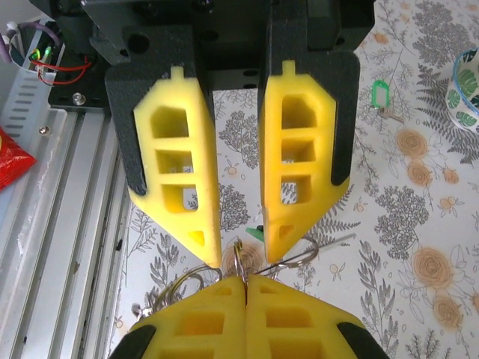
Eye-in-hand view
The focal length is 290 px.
The bowl @ (465, 78) would linger in the frame longest under a pan in which direction, left or right? Answer: right
Suppose a toy car drives from the bowl @ (465, 78) straight to the photo's left side. Does it have to cross the middle of the photo? Answer: yes
